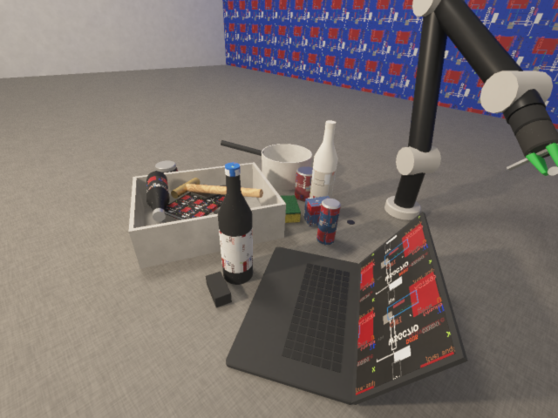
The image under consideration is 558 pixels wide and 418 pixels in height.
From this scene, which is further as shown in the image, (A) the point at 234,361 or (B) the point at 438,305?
(A) the point at 234,361

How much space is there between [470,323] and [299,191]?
61.7cm

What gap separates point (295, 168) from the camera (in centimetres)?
107.0

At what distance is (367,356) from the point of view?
51.3 cm

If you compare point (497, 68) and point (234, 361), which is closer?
point (234, 361)

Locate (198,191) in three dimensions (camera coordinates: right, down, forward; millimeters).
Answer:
(-247, -55, 872)

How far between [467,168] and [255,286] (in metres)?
1.23

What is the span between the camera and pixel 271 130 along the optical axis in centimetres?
174.3

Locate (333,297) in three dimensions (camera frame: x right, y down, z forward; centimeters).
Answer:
(12.7, 20.6, 66.4)

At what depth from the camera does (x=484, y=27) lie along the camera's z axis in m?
0.68

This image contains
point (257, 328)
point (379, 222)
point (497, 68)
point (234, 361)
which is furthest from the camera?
point (379, 222)

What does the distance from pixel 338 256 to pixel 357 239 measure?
0.11 m

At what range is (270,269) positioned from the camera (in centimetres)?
73.2

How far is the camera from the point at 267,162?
1088 mm

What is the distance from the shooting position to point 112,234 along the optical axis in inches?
33.25

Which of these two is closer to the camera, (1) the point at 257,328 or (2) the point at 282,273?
(1) the point at 257,328

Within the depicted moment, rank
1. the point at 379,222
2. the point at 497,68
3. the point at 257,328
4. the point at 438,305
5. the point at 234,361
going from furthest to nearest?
the point at 379,222
the point at 497,68
the point at 257,328
the point at 234,361
the point at 438,305

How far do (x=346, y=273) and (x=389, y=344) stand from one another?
254 millimetres

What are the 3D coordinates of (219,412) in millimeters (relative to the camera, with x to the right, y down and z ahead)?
(-98, 336, 470)

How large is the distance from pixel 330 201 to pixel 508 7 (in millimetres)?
2328

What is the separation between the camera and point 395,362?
447 mm

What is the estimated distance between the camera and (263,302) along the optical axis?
2.114 ft

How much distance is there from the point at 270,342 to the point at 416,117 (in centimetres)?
74.4
